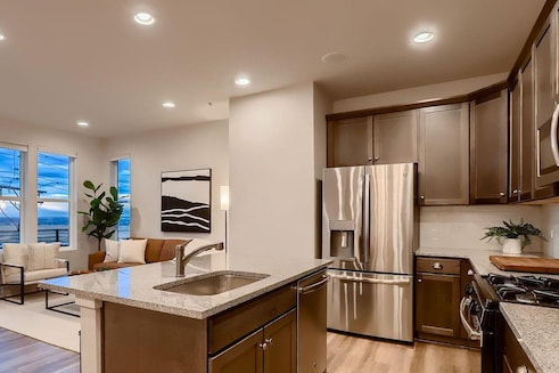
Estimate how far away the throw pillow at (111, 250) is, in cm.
603.5
